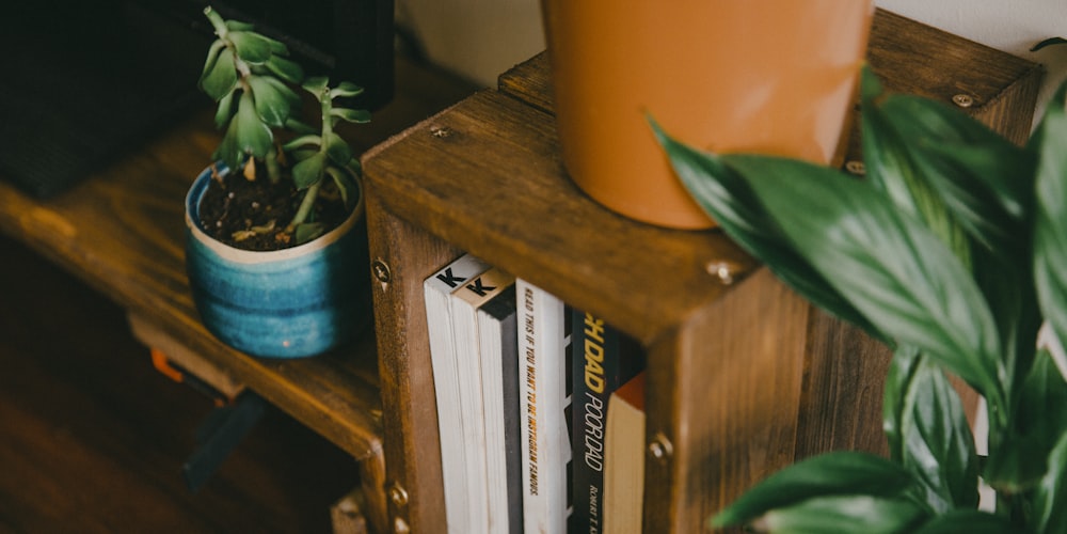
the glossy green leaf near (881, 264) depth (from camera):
26.3 inches
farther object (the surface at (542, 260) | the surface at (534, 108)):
the surface at (534, 108)
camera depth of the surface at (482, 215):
31.9 inches
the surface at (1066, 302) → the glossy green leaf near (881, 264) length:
3.1 inches
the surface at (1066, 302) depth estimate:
26.5 inches
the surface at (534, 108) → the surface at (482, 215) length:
4.5 inches
